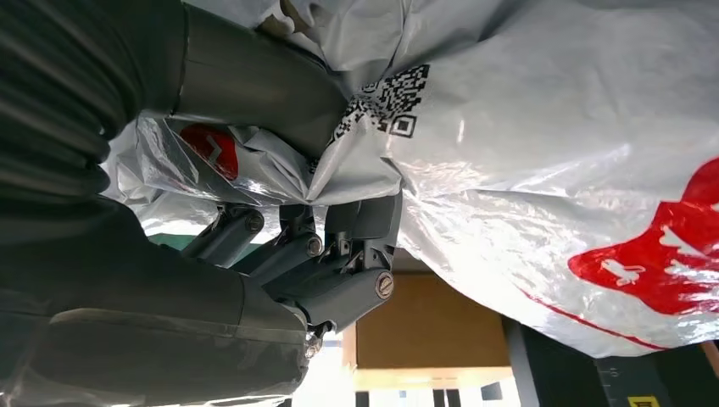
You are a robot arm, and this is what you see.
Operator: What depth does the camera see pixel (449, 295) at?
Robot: ~44.4 cm
